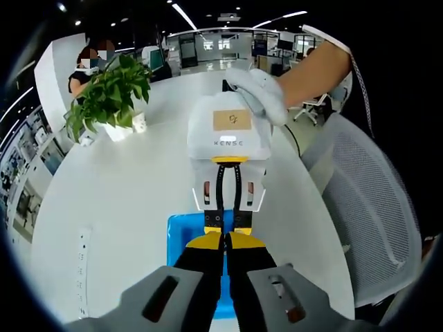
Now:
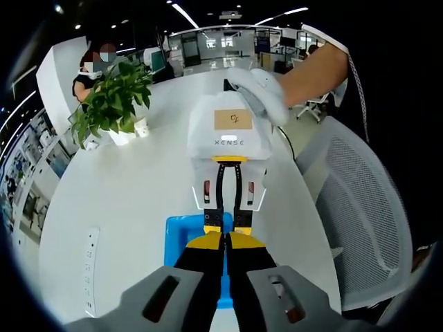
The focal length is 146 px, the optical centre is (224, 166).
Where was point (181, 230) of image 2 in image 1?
[183, 229]
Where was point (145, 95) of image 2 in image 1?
[144, 90]
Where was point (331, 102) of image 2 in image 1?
[328, 105]
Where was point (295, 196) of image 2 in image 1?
[303, 192]
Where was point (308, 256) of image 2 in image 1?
[320, 254]
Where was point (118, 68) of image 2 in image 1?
[118, 61]
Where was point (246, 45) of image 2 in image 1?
[243, 48]
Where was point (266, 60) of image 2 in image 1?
[263, 63]
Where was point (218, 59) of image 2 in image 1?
[215, 61]
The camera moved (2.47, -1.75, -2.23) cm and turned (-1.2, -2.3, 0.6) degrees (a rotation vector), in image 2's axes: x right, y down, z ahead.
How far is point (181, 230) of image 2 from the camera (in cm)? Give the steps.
Match in image 1: (183, 229)
Lens distortion: too large to triangulate
Estimated depth ≈ 27.1 cm
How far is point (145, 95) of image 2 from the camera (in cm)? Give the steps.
Match in image 1: (144, 90)
Lens distortion: too large to triangulate
Estimated depth ≈ 48.0 cm
